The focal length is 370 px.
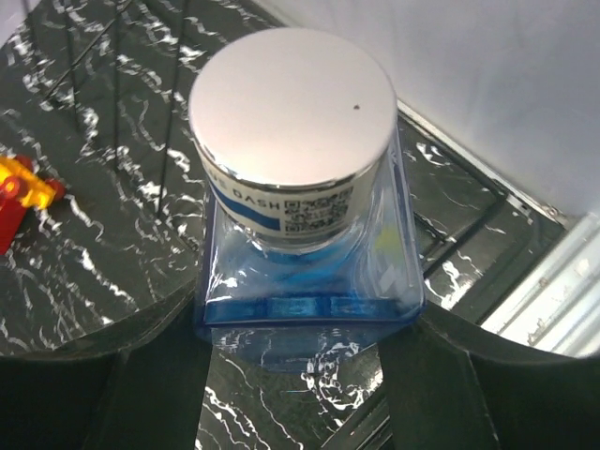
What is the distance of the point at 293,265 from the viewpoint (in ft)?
0.283

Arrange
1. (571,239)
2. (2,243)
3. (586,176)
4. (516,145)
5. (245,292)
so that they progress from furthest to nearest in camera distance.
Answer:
(2,243)
(571,239)
(516,145)
(586,176)
(245,292)

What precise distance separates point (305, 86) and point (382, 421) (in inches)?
15.56

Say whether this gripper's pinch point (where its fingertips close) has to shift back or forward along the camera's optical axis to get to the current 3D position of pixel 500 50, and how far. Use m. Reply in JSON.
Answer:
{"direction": "forward", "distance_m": 0.095}

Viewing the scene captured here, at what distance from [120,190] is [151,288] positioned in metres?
0.134

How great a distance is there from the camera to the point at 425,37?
29.5 cm

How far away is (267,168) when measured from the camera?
62 millimetres

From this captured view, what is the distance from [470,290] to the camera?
0.382 meters

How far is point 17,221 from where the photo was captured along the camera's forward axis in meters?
0.483

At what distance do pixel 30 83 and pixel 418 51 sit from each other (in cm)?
53.4

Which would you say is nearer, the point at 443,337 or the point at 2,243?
the point at 443,337

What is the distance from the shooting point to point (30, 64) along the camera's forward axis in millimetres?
527

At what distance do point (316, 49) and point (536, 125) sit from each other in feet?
0.949

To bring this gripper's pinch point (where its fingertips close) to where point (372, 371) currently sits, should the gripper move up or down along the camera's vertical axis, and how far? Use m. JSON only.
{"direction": "down", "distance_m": 0.131}

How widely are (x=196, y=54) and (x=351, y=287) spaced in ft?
1.576

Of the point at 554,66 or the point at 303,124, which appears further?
the point at 554,66

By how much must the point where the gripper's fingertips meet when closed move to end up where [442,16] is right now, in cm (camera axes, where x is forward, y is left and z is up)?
(10.9, -10.2, 17.1)

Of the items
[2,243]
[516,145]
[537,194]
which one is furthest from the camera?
[2,243]

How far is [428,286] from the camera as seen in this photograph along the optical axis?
387 mm

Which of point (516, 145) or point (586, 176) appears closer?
point (586, 176)

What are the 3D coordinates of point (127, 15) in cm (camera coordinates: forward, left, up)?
(50.5, 24.1, 29.6)

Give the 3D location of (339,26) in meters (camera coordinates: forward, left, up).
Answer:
(0.396, -0.043, 0.220)

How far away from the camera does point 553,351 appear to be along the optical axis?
35.8 centimetres

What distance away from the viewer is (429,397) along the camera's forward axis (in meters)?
0.082

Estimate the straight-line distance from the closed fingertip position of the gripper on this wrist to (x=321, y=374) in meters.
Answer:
0.285

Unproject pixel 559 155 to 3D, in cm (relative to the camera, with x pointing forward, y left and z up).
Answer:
(30.5, -21.7, 6.2)
